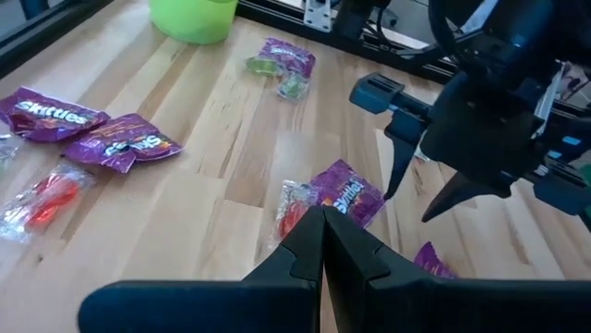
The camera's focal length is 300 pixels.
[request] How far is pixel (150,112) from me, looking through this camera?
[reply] 31.7 cm.
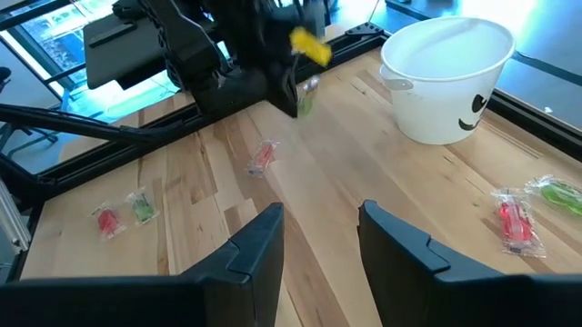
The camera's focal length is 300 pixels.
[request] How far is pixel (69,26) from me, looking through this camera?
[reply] 253.1 cm.
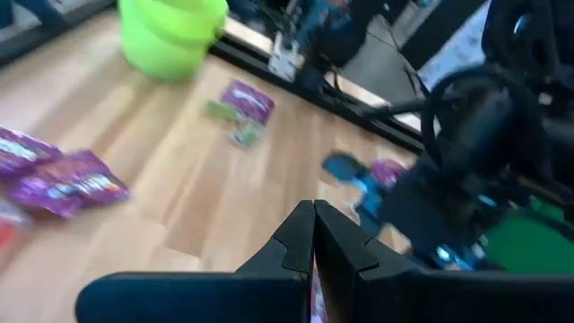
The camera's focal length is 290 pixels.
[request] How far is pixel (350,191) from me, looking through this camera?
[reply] 46.3 cm.
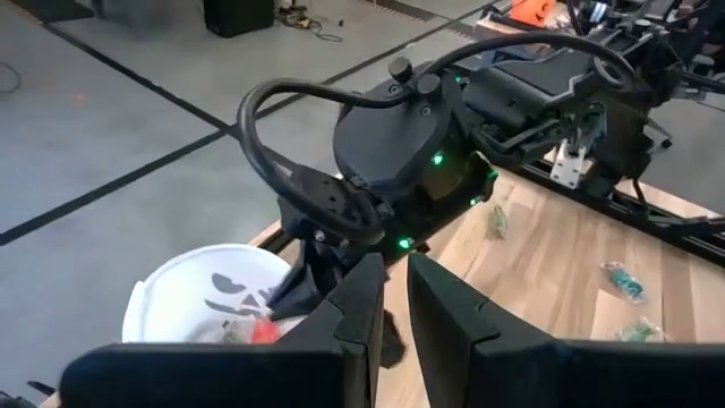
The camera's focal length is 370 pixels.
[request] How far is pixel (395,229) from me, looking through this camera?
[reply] 26.3 cm.
